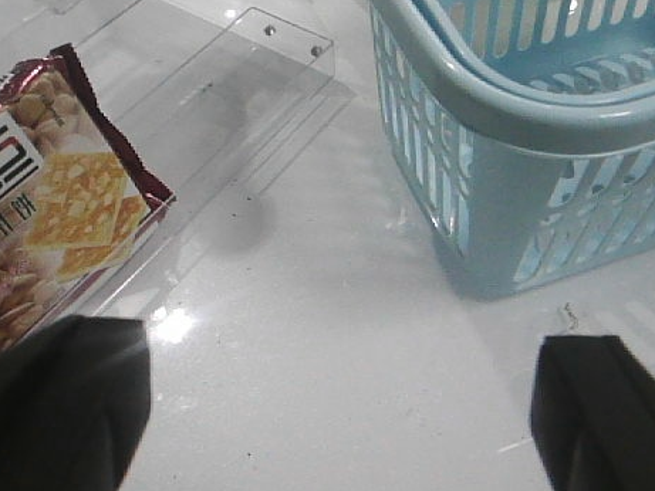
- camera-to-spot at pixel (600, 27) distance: 51.0 cm
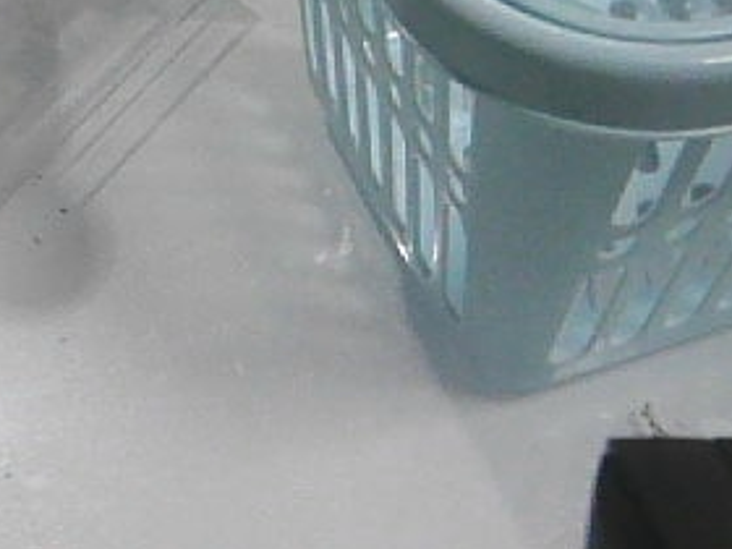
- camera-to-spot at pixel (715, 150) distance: 34.2 cm
